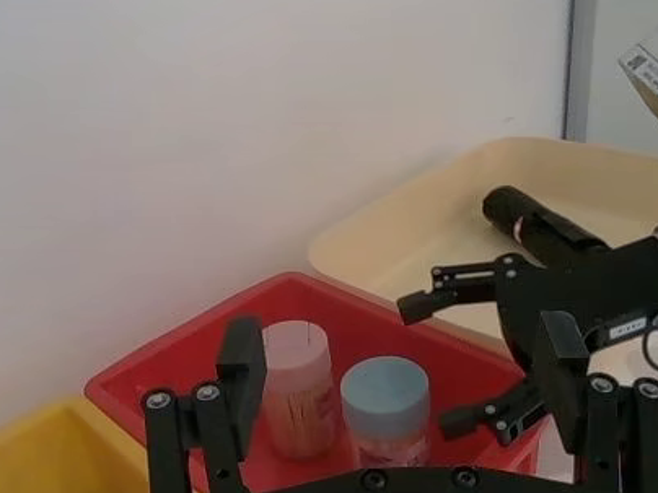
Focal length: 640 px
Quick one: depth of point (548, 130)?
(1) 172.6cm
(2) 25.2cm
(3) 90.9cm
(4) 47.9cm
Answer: 3
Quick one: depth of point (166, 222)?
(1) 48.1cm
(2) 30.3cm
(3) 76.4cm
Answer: 1
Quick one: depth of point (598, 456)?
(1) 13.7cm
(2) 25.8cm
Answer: 1
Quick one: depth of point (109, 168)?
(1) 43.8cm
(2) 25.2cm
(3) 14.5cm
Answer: 1
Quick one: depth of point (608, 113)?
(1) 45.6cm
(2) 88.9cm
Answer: 2
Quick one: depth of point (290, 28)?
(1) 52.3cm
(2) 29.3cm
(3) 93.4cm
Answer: 1
